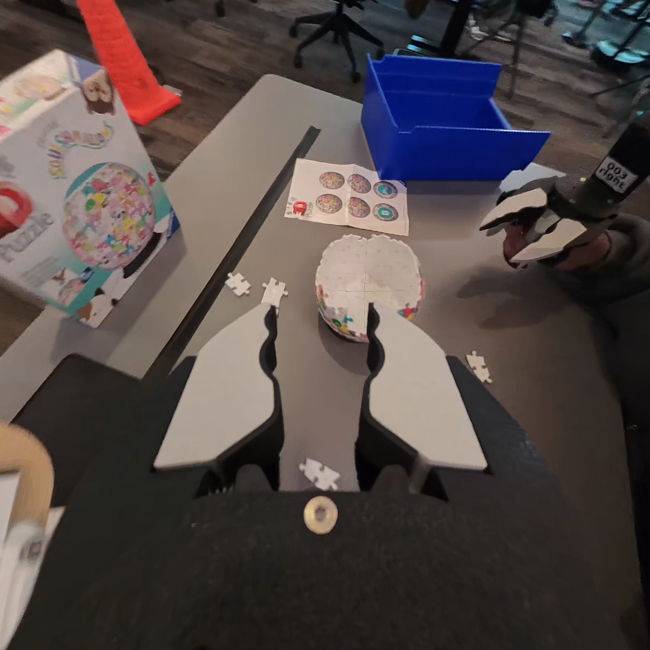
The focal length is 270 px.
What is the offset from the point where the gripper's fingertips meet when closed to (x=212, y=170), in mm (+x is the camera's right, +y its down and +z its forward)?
(-194, -258, 329)

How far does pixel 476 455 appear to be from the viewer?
0.205ft

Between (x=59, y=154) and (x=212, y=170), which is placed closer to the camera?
(x=59, y=154)

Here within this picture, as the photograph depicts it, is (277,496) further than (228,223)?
No

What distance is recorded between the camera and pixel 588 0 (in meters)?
2.985

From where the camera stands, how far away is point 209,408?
7.4cm

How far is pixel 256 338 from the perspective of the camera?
100 millimetres

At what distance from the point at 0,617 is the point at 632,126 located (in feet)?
1.948

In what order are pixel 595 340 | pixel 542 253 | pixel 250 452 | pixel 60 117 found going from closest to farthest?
pixel 250 452 < pixel 60 117 < pixel 542 253 < pixel 595 340

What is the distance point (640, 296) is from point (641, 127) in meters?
0.234

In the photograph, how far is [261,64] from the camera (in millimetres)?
1825

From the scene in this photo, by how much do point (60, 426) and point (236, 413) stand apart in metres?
0.354

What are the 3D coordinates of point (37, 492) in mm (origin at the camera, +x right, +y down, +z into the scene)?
(-187, 109, 177)

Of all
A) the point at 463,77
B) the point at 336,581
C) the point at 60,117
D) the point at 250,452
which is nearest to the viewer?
the point at 336,581

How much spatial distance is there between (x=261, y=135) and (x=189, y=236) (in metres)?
0.271

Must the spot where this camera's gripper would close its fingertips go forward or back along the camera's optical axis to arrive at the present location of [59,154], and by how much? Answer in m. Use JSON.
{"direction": "forward", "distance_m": 0.093}

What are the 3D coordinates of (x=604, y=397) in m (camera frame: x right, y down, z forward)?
(0.391, 0.101, 0.381)

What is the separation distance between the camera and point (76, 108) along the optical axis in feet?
0.768

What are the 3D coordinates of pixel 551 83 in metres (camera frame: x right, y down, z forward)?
(1.827, -1.944, 2.198)

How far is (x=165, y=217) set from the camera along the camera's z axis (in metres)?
0.382

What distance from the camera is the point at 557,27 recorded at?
8.811 feet

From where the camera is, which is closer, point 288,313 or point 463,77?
point 288,313

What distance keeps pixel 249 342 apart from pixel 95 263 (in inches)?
12.57

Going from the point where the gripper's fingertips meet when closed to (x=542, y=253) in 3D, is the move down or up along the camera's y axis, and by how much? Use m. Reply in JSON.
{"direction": "up", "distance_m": 0.071}

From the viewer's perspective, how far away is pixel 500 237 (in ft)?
1.598

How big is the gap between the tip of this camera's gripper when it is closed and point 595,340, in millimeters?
502

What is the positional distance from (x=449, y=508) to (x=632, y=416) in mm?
508
